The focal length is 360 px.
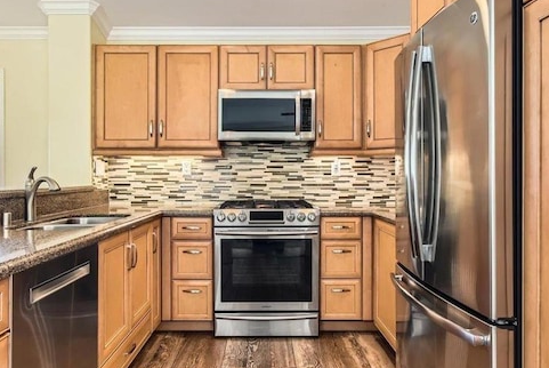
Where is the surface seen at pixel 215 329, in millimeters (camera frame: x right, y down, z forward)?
(-419, 1013, 2534)

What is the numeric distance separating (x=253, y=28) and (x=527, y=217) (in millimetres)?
2556

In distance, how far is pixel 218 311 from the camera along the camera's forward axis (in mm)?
2539

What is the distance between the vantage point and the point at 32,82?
3.09m

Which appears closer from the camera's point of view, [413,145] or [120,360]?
[413,145]

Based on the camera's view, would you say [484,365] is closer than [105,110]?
Yes

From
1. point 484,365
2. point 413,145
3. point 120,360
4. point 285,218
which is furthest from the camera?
point 285,218

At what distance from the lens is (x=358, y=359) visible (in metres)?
2.26

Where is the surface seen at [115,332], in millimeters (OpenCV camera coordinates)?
(-799, 740, 1802)

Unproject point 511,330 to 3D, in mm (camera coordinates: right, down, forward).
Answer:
(703, 434, 1115)

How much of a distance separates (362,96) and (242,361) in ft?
6.81

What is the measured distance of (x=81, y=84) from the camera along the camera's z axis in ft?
8.89

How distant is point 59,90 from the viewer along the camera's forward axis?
8.86 feet

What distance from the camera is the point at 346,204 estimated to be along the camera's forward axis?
10.4ft

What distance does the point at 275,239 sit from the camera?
8.32 feet

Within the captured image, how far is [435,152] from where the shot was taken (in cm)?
133

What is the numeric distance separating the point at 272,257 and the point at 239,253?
0.77 feet

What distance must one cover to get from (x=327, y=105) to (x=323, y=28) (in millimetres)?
719

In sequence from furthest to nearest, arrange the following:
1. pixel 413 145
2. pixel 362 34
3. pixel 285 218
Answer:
pixel 362 34
pixel 285 218
pixel 413 145

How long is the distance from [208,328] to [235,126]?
1497 mm

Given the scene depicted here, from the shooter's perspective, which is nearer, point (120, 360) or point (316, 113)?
point (120, 360)

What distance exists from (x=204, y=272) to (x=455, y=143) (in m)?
1.93

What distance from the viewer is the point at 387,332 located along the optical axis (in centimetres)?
234
